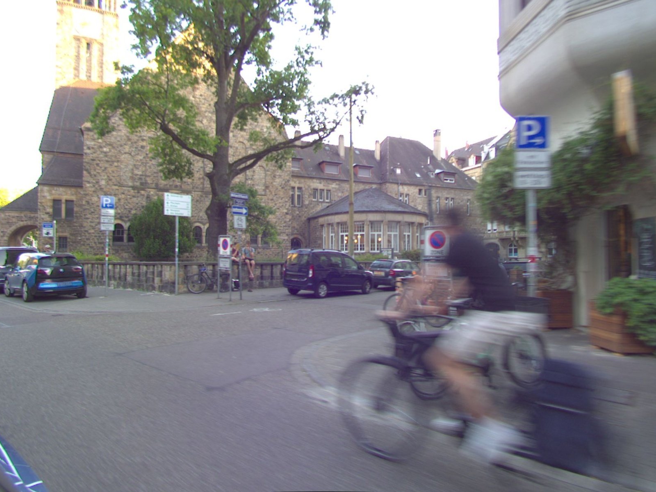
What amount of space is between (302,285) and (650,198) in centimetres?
1093

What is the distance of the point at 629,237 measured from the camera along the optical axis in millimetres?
7874

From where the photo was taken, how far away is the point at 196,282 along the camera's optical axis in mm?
15207

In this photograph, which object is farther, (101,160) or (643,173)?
(101,160)

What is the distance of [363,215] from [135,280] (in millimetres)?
20883

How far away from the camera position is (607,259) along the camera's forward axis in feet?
23.8

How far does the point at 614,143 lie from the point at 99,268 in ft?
63.8

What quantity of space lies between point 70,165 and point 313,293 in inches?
1189

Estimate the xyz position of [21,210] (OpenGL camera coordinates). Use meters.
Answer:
(-37.03, 4.10, -49.14)

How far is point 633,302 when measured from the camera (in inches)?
216

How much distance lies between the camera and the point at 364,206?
34518 millimetres

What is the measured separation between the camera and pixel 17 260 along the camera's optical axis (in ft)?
47.0

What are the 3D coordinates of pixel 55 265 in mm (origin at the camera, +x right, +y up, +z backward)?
(-8826, -601, -13164)

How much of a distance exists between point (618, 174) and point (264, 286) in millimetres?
13959

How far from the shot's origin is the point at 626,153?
592 cm

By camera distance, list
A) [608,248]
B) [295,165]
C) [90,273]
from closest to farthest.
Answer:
[608,248], [90,273], [295,165]

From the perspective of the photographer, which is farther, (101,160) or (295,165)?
(295,165)

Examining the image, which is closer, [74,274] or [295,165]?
[74,274]

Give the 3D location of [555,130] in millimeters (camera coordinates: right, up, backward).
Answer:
(2807, 1389, -5067)

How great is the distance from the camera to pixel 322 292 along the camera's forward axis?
1520cm

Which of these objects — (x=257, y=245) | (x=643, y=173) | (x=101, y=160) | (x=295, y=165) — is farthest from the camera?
(x=295, y=165)

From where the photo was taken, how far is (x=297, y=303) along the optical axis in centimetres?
1370

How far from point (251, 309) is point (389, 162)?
123 feet
